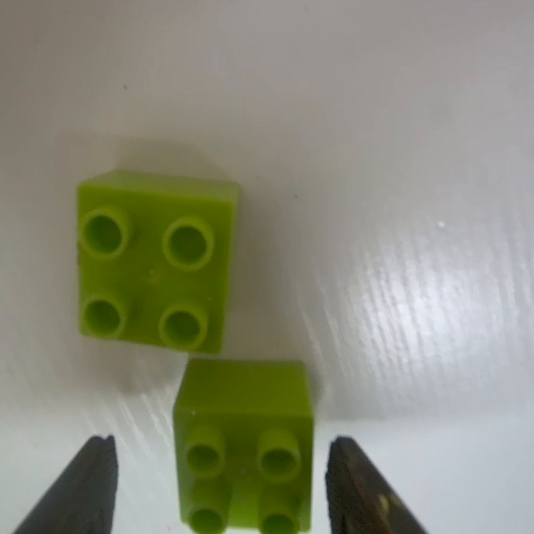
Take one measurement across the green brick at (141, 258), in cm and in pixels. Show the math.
Actual size ≈ 3.0 cm
Endpoints: (79, 252), (228, 268)
Apparent size = √((228 − 79)² + (268 − 252)²) = 150 px
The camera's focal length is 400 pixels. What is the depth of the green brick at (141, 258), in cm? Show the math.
Depth = focal length × actual size ÷ apparent size = 400 × 3.0 ÷ 150 = 8.0 cm
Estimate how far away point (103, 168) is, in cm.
9.3
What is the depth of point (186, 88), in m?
0.09
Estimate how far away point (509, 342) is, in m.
0.09
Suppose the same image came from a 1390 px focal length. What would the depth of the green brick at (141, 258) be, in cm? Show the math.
Depth = focal length × actual size ÷ apparent size = 1390 × 3.0 ÷ 150 = 27.8 cm
